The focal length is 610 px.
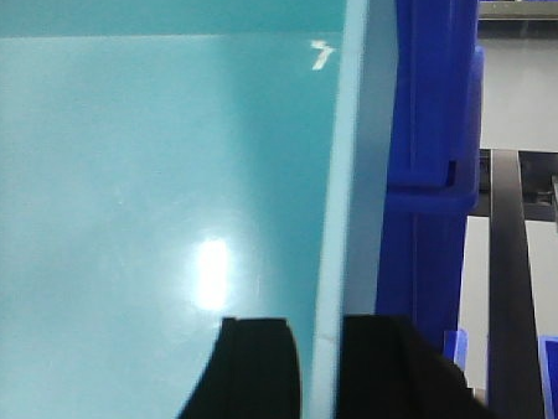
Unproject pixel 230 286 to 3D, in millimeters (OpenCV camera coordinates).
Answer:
(-16, 25, 197)

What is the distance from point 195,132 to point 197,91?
16 mm

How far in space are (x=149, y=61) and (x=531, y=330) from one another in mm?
433

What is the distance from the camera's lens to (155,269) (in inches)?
8.07

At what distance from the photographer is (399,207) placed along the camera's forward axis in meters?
0.533

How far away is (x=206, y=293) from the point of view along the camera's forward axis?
0.199 meters

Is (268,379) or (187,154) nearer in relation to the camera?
(268,379)

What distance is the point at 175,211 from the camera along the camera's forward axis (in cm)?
20.9

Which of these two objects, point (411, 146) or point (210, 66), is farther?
point (411, 146)

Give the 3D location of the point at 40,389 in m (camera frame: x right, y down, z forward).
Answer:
(-0.076, 0.057, 0.203)

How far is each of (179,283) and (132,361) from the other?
0.091ft

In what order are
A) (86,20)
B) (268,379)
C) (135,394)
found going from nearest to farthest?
(268,379), (135,394), (86,20)

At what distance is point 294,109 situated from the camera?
0.697 ft

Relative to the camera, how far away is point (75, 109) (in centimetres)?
23.0

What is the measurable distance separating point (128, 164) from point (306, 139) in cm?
6.4

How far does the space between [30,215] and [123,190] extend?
0.118ft

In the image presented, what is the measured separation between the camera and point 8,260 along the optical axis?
0.724ft

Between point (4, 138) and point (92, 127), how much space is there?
38mm

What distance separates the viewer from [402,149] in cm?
50.7

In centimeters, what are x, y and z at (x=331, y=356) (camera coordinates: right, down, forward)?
(0.8, 2.2, 9.3)

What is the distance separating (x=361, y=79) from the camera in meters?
0.128

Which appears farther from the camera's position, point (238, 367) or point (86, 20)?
point (86, 20)

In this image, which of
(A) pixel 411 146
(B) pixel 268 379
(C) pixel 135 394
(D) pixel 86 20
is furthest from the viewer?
(A) pixel 411 146
